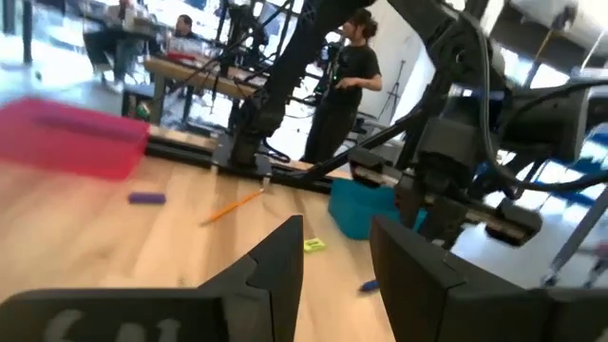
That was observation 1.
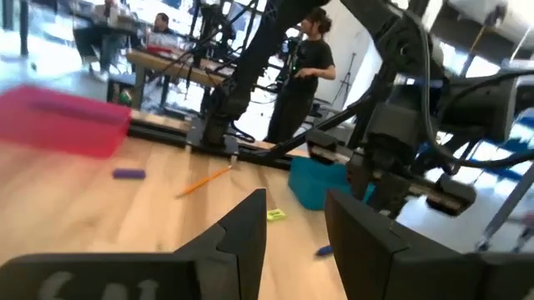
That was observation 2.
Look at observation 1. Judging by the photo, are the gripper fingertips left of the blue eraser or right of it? right
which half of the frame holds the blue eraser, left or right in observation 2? left
